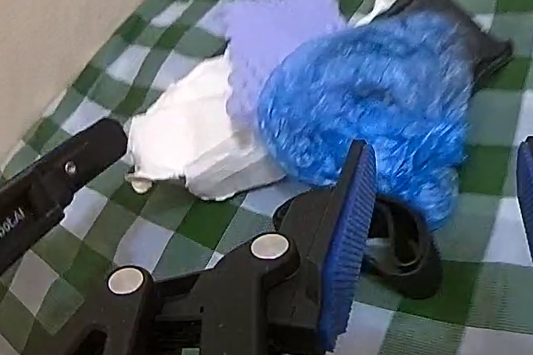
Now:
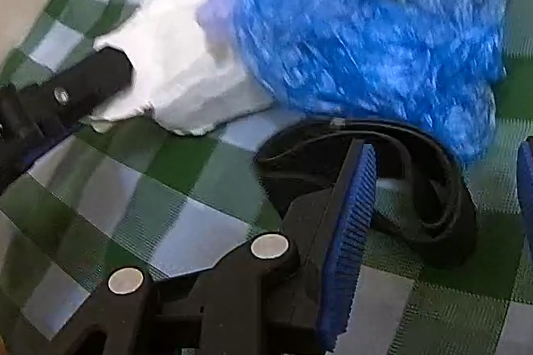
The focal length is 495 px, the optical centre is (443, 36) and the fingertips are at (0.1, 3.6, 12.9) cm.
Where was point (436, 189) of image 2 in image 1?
[410, 243]
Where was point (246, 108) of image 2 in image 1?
[262, 181]
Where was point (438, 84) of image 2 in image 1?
[413, 167]
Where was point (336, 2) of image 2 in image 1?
[336, 103]
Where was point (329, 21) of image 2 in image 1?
[331, 117]
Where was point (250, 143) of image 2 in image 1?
[265, 209]
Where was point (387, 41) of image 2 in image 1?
[374, 133]
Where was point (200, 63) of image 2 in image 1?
[225, 144]
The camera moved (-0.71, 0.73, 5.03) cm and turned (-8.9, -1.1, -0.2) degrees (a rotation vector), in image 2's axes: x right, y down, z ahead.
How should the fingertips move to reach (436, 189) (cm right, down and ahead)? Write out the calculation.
Match in image 1: (410, 243)
Lens distortion: too large to triangulate
Depth by eye ≈ 12.4 cm
Right of the camera ≈ -0.2 cm
Down from the camera ≈ 4.0 cm
From the fingertips = (right, down, depth) − fingertips = (-0.2, 4.0, 12.4) − (0.1, 3.6, 12.9) = (-0.3, 0.4, -0.5) cm
Between the fingers? yes
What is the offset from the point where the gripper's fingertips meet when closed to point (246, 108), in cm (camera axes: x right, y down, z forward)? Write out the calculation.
Match in image 1: (262, 181)
Lens distortion: too large to triangulate
Depth by eye ≈ 17.7 cm
Right of the camera ≈ -7.6 cm
Down from the camera ≈ 2.8 cm
From the fingertips = (right, down, depth) − fingertips = (-7.6, 2.8, 17.7) − (0.1, 3.6, 12.9) = (-7.7, -0.8, 4.8) cm
Between the fingers? no
